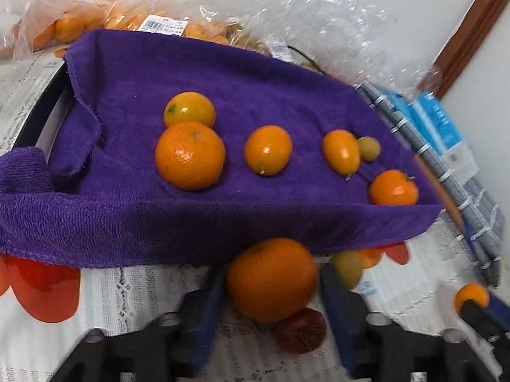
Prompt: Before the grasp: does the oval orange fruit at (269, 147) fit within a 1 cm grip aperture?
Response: No

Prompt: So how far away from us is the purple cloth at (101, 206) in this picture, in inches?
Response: It's roughly 3.3 in from the lens.

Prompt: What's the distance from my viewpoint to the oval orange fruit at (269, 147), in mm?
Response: 164 mm, roughly.

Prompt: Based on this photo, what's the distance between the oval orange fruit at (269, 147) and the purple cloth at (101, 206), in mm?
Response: Looks like 109 mm.

